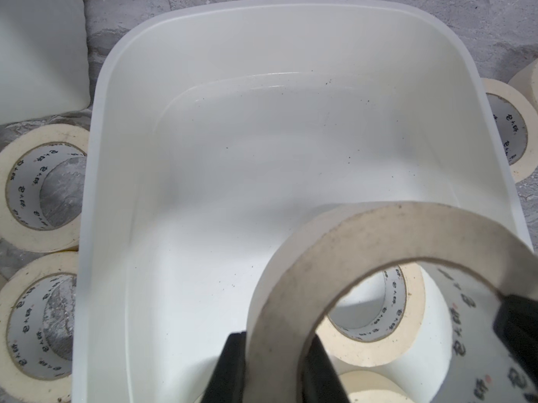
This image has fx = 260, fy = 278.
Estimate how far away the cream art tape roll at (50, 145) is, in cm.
23.5
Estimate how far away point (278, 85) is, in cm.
30.7
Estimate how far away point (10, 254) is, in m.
0.26
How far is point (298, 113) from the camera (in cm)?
30.4
